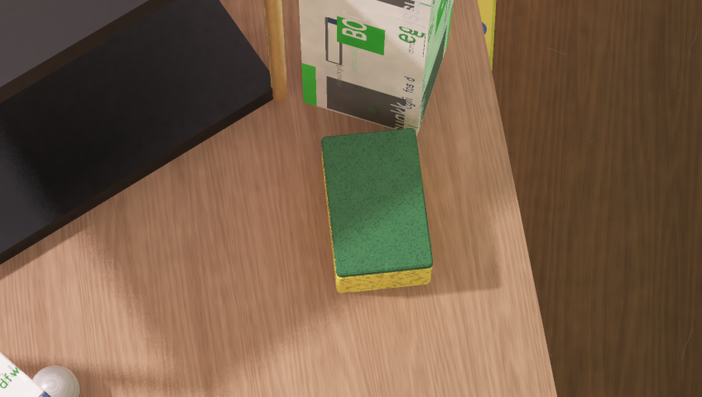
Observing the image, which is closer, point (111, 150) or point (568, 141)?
point (111, 150)

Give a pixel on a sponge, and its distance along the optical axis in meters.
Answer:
(377, 210), 1.096 meters

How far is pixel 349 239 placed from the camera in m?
1.09

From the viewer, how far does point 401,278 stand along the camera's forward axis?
1.10 m

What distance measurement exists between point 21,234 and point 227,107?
14.7cm

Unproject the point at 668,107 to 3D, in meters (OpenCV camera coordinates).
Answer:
(0.310, -0.088, 1.813)

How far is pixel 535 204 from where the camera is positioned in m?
1.78

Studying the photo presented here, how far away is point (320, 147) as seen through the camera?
1.15 m

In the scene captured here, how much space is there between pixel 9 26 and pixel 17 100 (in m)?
0.21

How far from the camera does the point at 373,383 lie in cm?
110.1

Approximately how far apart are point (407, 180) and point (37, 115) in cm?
23.2

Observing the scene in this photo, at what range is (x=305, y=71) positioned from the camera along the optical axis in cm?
111.3

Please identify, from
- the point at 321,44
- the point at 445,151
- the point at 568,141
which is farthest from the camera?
the point at 568,141

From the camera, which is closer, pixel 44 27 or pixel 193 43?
pixel 44 27

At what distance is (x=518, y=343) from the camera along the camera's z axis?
110.9 cm

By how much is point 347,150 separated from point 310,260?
0.07 meters

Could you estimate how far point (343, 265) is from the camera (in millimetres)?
1084

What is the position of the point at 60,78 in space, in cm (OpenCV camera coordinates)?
(-17.9, -7.4, 114.7)
